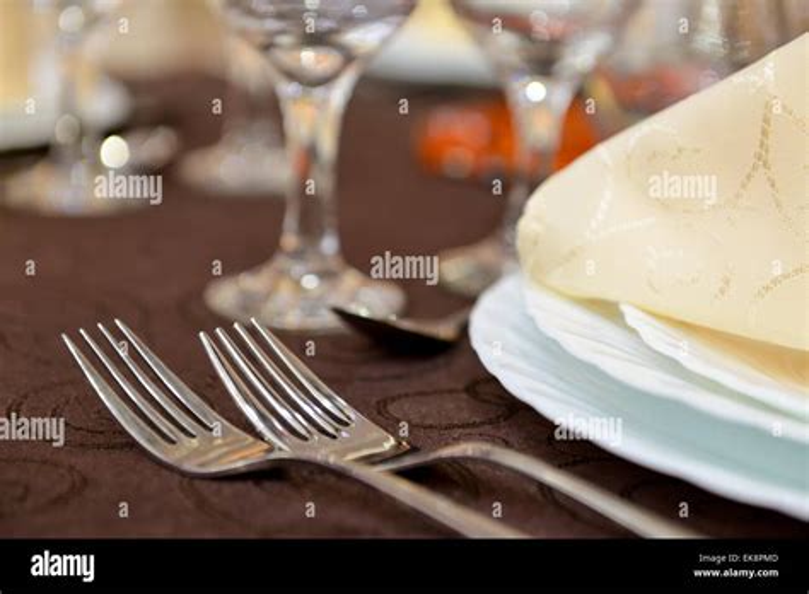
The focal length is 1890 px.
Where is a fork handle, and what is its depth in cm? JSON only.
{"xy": [552, 480], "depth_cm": 51.0}
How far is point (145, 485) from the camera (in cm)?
53.3
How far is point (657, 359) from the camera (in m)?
0.565
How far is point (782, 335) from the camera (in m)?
0.564
